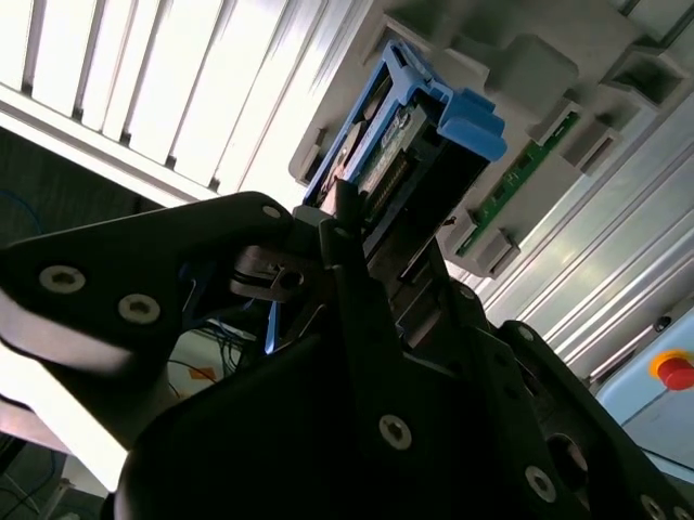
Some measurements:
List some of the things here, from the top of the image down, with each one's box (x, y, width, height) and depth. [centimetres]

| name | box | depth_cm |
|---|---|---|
| blue plastic drive caddy | [266, 41, 240, 312] | 11.7 |
| green circuit board | [457, 112, 122, 145] | 32.0 |
| red emergency stop button | [657, 356, 37, 35] | 37.9 |

